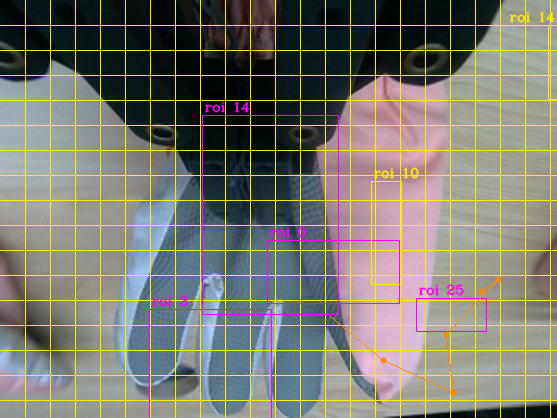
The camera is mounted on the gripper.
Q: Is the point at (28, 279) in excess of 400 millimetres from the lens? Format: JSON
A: {"answer": false}
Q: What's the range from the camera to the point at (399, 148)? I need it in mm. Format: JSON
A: {"answer_mm": 132}
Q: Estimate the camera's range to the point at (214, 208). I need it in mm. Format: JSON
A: {"answer_mm": 96}
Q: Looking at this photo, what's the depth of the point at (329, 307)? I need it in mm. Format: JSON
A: {"answer_mm": 126}
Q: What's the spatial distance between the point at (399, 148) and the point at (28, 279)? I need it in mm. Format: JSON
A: {"answer_mm": 225}
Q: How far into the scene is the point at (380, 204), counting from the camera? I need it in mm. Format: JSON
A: {"answer_mm": 131}
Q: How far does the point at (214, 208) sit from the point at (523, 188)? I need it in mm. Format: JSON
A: {"answer_mm": 253}
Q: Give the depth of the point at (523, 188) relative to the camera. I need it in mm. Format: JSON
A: {"answer_mm": 262}
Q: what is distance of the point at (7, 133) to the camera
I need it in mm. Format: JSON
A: {"answer_mm": 183}
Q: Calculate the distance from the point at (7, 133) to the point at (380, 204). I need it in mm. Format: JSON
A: {"answer_mm": 175}
